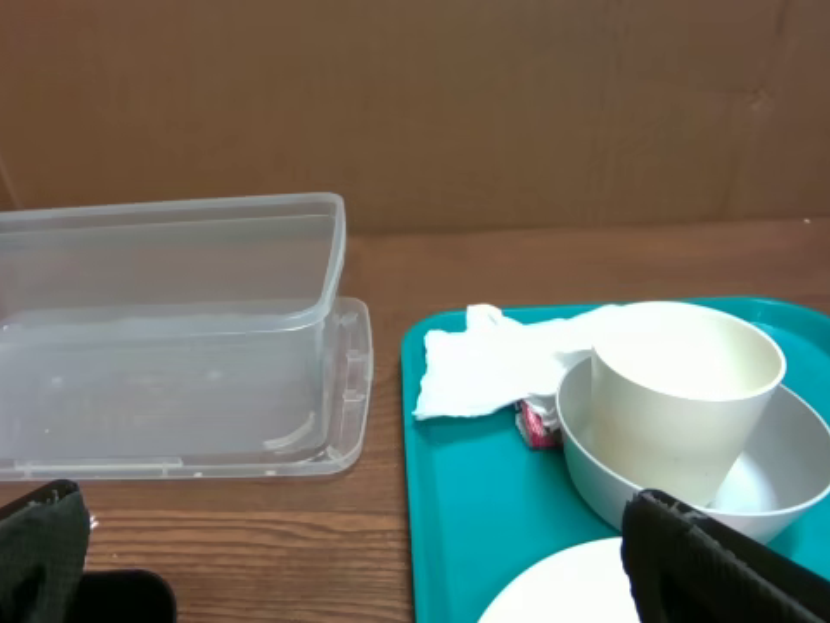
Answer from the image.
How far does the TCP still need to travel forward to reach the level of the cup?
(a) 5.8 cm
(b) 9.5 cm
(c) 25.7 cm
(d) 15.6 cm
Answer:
(d)
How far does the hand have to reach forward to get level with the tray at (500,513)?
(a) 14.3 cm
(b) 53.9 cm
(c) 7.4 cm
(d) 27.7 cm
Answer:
(a)
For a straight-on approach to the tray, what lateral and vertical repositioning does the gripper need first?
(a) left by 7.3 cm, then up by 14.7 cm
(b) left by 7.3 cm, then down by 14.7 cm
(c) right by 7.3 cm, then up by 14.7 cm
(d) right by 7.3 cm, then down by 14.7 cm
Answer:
(d)
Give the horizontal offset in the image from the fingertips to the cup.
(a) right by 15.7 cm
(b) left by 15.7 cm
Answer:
(a)
